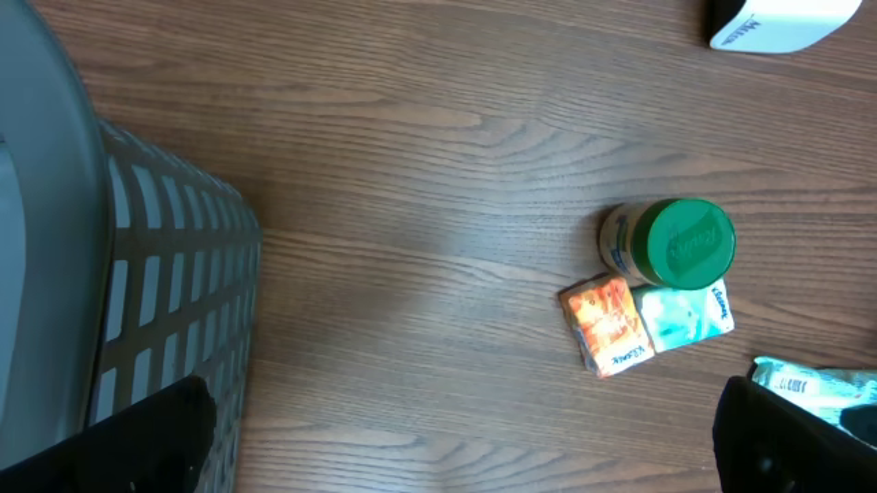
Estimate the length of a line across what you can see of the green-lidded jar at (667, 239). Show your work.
True span ≈ 6.1 cm
Edges: (667, 199), (667, 285)
Apparent span = 285 − 199 = 86 px
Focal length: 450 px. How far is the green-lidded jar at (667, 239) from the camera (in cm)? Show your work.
Distance from the camera = focal length × true span / apparent span = 450 × 6.1 / 86 = 31.9 cm
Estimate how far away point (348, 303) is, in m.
0.382
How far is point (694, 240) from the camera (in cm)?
30.9
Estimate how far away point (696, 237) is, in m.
0.309
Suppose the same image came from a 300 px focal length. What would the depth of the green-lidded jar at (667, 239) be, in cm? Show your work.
Distance from the camera = focal length × true span / apparent span = 300 × 6.1 / 86 = 21.3 cm
